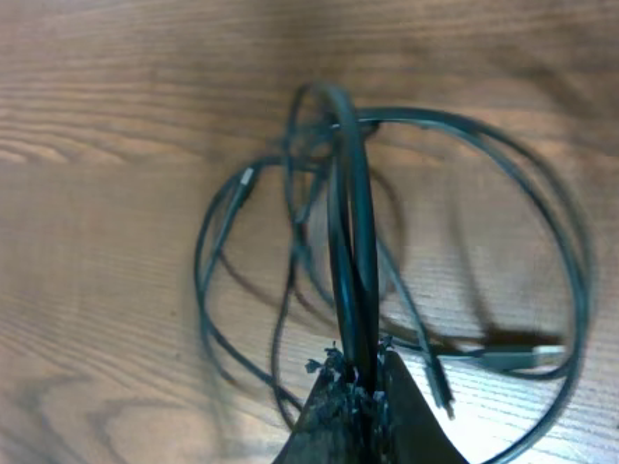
The spot at [63, 118] is farther from the camera than the spot at [358, 20] by 14.0 cm.
The distance between the lens and the spot at [322, 406] is 7.6 cm.
The distance between the lens and the spot at [612, 34] is 21.9 cm.
Between the spot at [273, 372] and the spot at [11, 387], the greater distance from the camera belongs to the spot at [11, 387].
The spot at [565, 2] has a depth from the camera of 23.1 cm.
